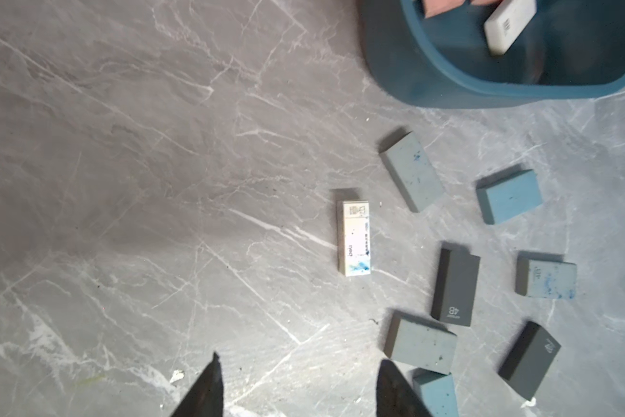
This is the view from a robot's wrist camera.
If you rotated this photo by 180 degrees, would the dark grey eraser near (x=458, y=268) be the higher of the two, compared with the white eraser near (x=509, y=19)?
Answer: yes
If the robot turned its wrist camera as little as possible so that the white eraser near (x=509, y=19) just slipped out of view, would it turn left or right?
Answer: left
